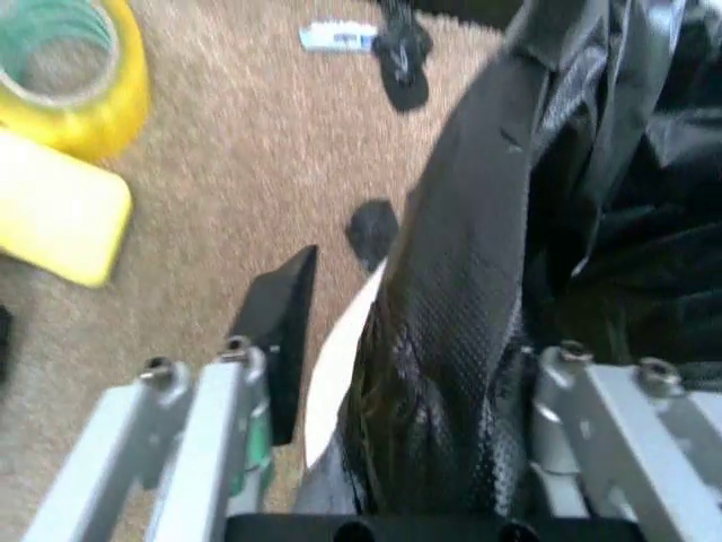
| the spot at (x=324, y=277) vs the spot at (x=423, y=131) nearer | The spot at (x=324, y=277) |
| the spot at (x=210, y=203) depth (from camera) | 34 cm |
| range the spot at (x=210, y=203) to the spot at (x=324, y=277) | 12 cm |
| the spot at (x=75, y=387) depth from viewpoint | 28 cm |
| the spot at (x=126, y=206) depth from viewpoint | 30 cm |
